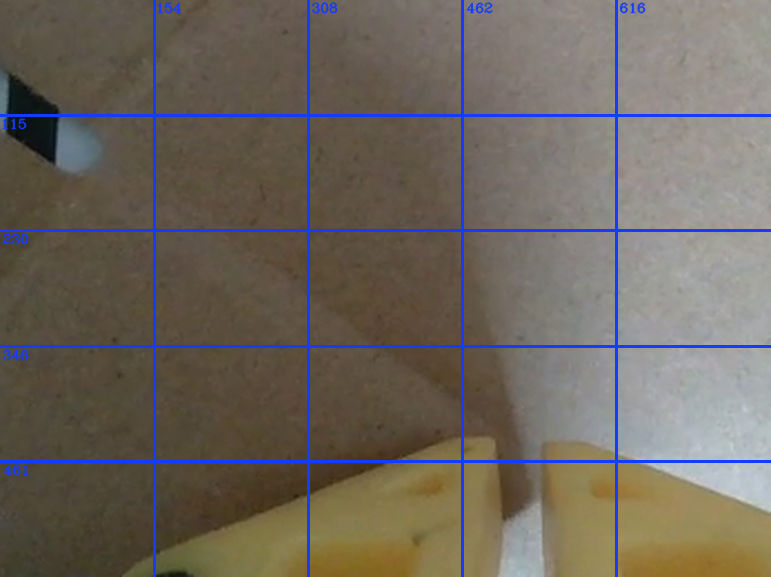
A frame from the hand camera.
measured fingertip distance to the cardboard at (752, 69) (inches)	2.2
